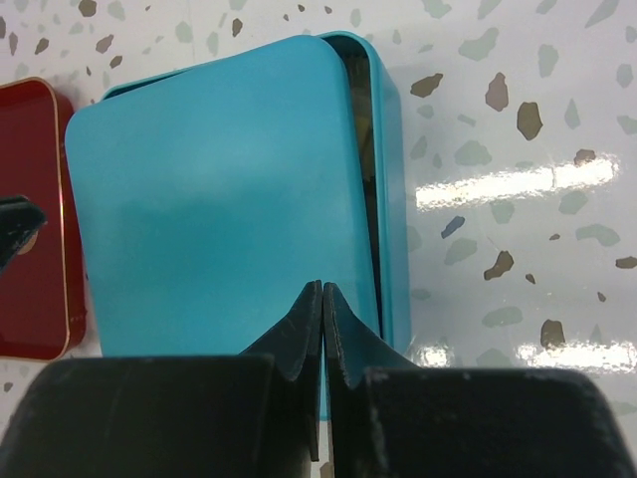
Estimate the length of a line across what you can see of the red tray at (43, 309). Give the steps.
Actual span: about 23.5 cm
Edges: (42, 81), (42, 359)
Span in pixels = 359 - 81 = 278 px
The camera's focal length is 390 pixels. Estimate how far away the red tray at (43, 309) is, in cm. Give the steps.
Distance = focal length * actual span / span in pixels = 390 * 23.5 / 278 = 33.0 cm
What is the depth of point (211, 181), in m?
0.200
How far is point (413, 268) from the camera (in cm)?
23.6
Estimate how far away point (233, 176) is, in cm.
19.5
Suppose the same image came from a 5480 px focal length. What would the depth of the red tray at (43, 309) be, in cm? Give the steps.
Distance = focal length * actual span / span in pixels = 5480 * 23.5 / 278 = 463.2 cm
